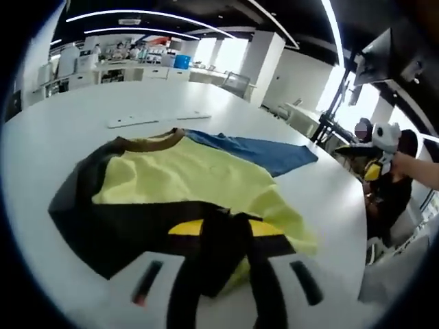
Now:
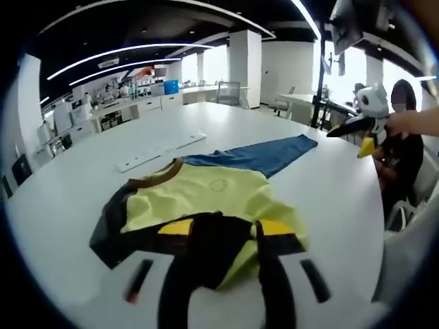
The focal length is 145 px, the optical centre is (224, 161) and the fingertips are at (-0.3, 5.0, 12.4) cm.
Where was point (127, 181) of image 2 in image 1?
[114, 139]
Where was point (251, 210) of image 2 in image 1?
[258, 209]
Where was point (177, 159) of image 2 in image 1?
[177, 129]
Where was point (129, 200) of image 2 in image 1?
[111, 162]
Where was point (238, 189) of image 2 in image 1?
[242, 181]
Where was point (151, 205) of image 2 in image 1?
[137, 174]
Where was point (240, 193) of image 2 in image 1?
[244, 187]
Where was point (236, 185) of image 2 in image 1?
[240, 176]
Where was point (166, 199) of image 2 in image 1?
[157, 171]
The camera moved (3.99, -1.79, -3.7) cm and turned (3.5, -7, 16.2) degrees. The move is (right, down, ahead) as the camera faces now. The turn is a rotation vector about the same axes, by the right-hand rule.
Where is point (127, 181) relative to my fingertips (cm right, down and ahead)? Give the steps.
In image 1: (114, 139)
Lens distortion: too large to triangulate
Depth by eye ≈ 26.8 cm
Right of the camera ≈ -21.9 cm
Down from the camera ≈ 4.6 cm
Offset = (right, down, depth) - fingertips = (-21.9, 4.6, 26.8) - (-0.3, 5.0, 12.4) = (-21.6, -0.4, 14.4) cm
Would the fingertips close on that exact spot? no
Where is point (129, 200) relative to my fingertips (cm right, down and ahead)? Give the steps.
In image 1: (111, 162)
Lens distortion: significant, but it mostly cancels in the depth
With the camera's turn undone = (111, 162) rotated by (-3.5, 7, -16.2) degrees = (142, 197)
Shift in x = 142 - 129 = 13 px
Pixels from centre = 142 - 224 = -82 px
Depth = (focal length × move right - pixels from centre × move ahead) / shift = (145 × 3.99 - (-82) × (-3.7)) / 13 = (578.55 - 303.4) / 13 = 275.15 / 13 = 21.2 cm
Right of the camera ≈ -17.3 cm
Down from the camera ≈ 7.0 cm
Offset = (right, down, depth) - fingertips = (-17.3, 7.0, 21.2) - (-0.3, 5.0, 12.4) = (-17.0, 2.0, 8.8) cm
Would the fingertips close on that exact spot? no
